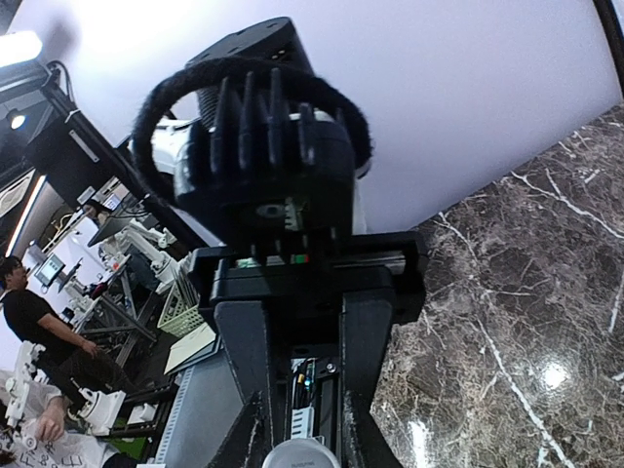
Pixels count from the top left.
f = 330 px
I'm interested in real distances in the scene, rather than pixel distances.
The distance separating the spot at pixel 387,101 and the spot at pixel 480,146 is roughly 19.5 cm.
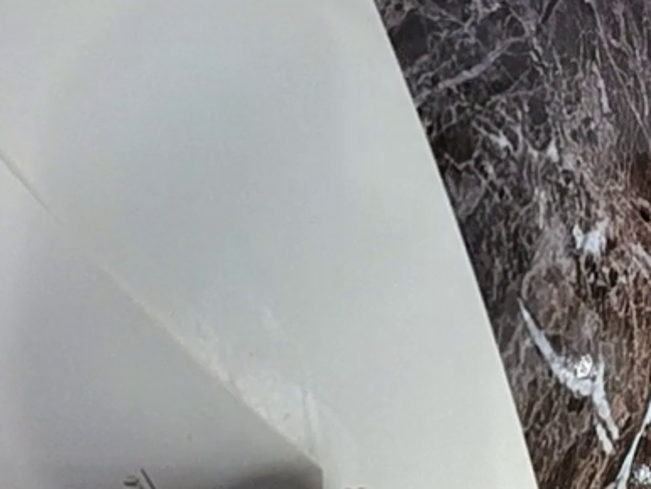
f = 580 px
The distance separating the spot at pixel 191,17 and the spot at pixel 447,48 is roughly 6.1 cm.
